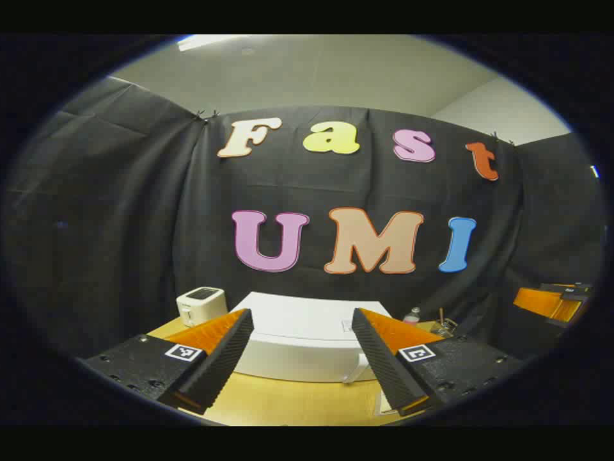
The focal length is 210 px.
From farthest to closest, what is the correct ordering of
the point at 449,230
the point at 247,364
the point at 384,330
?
1. the point at 449,230
2. the point at 247,364
3. the point at 384,330

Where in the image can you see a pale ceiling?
[310, 70]

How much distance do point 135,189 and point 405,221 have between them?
1.046m

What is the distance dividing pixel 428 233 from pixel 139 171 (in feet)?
3.828

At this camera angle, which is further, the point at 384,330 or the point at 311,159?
the point at 311,159

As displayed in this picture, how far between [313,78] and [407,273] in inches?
57.27

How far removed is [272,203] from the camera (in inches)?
29.51

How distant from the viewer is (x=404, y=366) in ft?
0.203

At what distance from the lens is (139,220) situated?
597 millimetres

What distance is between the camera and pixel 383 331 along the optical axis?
0.101 meters

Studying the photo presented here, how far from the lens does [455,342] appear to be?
6.5 cm

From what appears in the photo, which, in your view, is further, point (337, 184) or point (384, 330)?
point (337, 184)

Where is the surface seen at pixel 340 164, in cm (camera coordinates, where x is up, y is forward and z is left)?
(28.7, 74.4, -13.0)

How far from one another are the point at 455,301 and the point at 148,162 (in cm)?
142.1

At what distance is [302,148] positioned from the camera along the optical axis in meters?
0.752

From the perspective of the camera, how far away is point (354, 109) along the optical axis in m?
0.758

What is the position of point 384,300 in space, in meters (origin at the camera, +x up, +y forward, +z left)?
(-0.312, 0.722, -0.308)

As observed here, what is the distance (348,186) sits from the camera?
0.740 m

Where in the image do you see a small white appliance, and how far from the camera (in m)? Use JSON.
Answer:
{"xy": [201, 303], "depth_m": 0.595}
